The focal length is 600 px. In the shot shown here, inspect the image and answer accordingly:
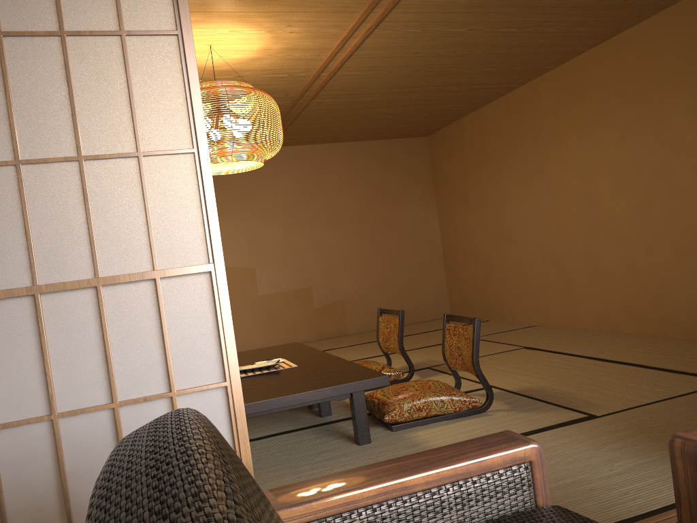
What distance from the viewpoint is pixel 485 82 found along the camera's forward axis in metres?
5.85

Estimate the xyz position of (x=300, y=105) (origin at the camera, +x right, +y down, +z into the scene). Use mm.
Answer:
(-459, -1603, 5772)

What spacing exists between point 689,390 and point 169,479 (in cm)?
344

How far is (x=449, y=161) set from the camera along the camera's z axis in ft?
25.6

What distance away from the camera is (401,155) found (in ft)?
26.7

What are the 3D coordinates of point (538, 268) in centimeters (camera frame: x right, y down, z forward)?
(200, -5, 633)

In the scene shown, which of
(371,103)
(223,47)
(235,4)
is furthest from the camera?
(371,103)

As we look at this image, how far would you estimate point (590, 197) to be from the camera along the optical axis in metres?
5.48

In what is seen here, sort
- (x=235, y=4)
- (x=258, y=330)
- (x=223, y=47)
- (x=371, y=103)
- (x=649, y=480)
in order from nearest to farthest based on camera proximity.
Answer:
1. (x=649, y=480)
2. (x=235, y=4)
3. (x=223, y=47)
4. (x=371, y=103)
5. (x=258, y=330)

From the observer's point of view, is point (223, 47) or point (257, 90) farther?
point (223, 47)

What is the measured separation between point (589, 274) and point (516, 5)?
2655mm

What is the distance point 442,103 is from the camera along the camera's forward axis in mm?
6469

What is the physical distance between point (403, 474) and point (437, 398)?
7.29ft

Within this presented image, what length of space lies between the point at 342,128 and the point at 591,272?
321cm

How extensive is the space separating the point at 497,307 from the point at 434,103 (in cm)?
250

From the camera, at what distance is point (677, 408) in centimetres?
307

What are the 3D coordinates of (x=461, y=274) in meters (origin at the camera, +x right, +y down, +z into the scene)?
(1.48, 0.01, 7.89)

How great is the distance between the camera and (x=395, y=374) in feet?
14.6

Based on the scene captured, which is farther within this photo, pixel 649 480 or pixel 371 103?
pixel 371 103

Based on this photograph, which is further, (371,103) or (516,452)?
(371,103)

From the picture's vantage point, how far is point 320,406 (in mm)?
3832

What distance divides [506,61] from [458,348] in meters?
2.87

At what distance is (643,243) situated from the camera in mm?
4967
